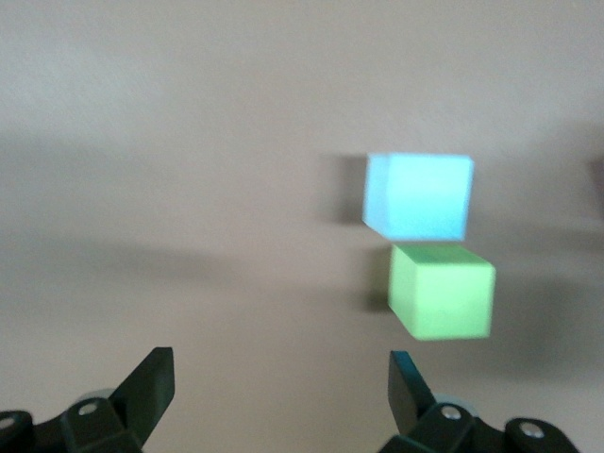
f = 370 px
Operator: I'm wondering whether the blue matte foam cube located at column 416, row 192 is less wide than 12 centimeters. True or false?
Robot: True
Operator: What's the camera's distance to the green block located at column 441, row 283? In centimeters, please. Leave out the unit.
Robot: 27.4
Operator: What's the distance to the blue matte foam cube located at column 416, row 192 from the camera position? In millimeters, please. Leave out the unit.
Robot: 254
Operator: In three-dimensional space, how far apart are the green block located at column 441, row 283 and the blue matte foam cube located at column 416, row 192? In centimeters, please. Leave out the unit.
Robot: 7.3
